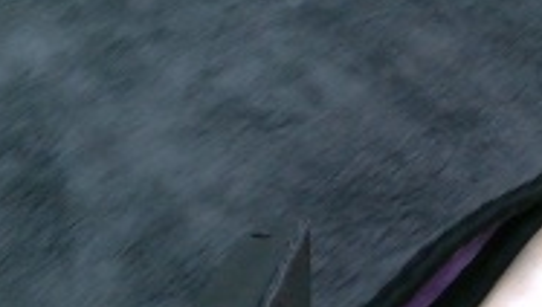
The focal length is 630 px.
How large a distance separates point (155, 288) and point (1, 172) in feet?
0.207

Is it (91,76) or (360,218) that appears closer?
(360,218)

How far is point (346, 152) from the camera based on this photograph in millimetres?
177

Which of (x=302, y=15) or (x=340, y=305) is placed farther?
(x=302, y=15)

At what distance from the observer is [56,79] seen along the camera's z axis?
21.5 cm

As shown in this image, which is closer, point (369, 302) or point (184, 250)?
point (369, 302)

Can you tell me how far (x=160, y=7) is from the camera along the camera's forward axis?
0.231m

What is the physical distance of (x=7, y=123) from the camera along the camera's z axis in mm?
206

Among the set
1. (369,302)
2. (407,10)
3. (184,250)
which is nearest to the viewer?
(369,302)

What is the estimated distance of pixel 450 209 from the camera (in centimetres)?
15.9

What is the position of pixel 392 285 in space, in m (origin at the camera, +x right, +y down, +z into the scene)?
(0.029, 0.032, 0.147)

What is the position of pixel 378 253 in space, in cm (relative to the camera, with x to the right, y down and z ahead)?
(2.7, 2.5, 15.4)

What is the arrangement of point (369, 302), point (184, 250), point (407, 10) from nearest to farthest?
point (369, 302) → point (184, 250) → point (407, 10)

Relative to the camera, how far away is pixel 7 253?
6.95 inches

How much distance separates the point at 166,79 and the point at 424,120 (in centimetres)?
8.1

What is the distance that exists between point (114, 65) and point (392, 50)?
88mm

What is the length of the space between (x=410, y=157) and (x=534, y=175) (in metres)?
0.035

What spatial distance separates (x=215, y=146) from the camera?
18.6cm

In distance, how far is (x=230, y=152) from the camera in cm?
18.4

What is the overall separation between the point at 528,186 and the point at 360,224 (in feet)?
0.153

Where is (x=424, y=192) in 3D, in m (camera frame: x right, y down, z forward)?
(0.041, 0.010, 0.164)

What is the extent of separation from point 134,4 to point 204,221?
0.096 metres

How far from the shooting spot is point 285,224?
16.5 cm
